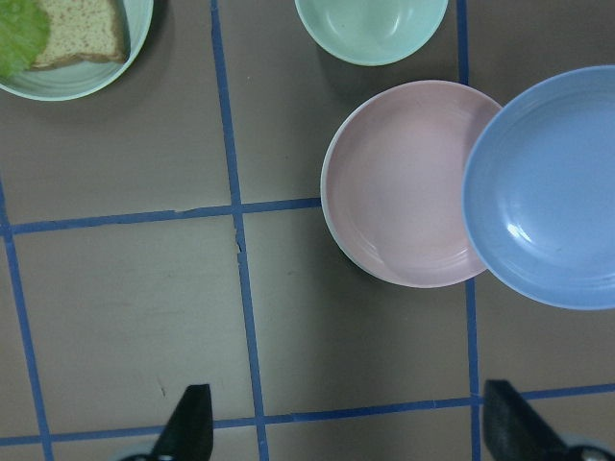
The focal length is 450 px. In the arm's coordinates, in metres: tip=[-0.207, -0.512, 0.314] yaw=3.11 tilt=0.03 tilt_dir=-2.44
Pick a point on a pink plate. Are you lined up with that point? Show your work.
Pink plate: at (391, 178)
Going straight down, the gripper lands at: (317, 258)
Error right in the picture ≈ 0.079 m
Error up in the picture ≈ 0.085 m
Picture right, in the arm's axes = (cos(yaw), sin(yaw)) = (cos(3.11), sin(3.11)) = (-1.000, 0.032)
Picture up, in the arm's axes = (-sin(yaw), cos(yaw)) = (-0.032, -1.000)
Move = error right · picture right + error up · picture up = 0.079 · (-1.000, 0.032) + 0.085 · (-0.032, -1.000) = (-0.082, -0.082) m
Goal = tip + move = (-0.207, -0.512) + (-0.082, -0.082) = (-0.289, -0.594) m
Length of the move = √((-0.082)² + (-0.082)²) = 0.116 m
Lined up (within 0.02 m)? 0.116 ≥ 0.02, so no
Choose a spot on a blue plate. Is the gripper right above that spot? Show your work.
Blue plate: at (539, 199)
Going straight down, the gripper lands at: (317, 258)
Error right in the picture ≈ 0.204 m
Error up in the picture ≈ 0.060 m
Picture right, in the arm's axes = (cos(yaw), sin(yaw)) = (cos(3.11), sin(3.11)) = (-1.000, 0.032)
Picture up, in the arm's axes = (-sin(yaw), cos(yaw)) = (-0.032, -1.000)
Move = error right · picture right + error up · picture up = 0.204 · (-1.000, 0.032) + 0.060 · (-0.032, -1.000) = (-0.206, -0.053) m
Goal = tip + move = (-0.207, -0.512) + (-0.206, -0.053) = (-0.413, -0.565) m
Length of the move = √((-0.206)² + (-0.053)²) = 0.213 m
Lined up (within 0.02 m)? 0.213 ≥ 0.02, so no
